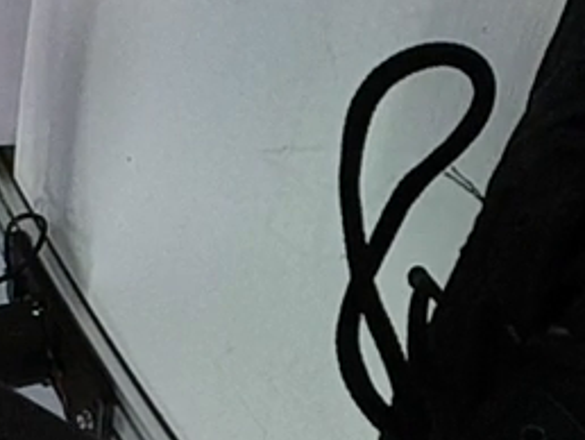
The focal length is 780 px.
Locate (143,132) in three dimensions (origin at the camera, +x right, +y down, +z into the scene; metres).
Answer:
(-0.084, -0.049, 0.435)

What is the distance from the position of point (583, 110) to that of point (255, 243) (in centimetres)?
23.8

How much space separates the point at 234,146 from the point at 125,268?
157 millimetres

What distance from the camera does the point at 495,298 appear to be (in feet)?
0.43

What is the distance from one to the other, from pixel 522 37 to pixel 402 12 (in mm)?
52

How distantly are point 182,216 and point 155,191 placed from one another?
0.03m

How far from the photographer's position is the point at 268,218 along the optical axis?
34.3cm

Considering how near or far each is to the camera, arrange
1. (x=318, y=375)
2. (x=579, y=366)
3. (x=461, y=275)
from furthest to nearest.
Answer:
1. (x=318, y=375)
2. (x=461, y=275)
3. (x=579, y=366)

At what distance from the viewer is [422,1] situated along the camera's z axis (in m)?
0.25

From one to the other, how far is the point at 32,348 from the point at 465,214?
0.40 metres

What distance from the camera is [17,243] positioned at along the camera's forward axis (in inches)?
23.30

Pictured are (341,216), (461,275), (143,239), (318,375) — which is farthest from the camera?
(143,239)

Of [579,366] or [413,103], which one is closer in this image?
[579,366]

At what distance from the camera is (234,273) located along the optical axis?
373 mm

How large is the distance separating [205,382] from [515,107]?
0.25 m

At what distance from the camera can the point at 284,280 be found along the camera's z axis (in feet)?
1.11

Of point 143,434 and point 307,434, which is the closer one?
point 307,434

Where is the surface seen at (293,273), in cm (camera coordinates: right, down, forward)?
(0.0, 2.3, 33.3)

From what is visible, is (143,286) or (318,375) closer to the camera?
(318,375)

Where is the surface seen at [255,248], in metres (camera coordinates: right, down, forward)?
(-0.017, 0.013, 0.355)

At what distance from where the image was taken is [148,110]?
1.407 feet

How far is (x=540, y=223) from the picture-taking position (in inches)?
5.07

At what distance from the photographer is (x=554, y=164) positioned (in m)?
0.13
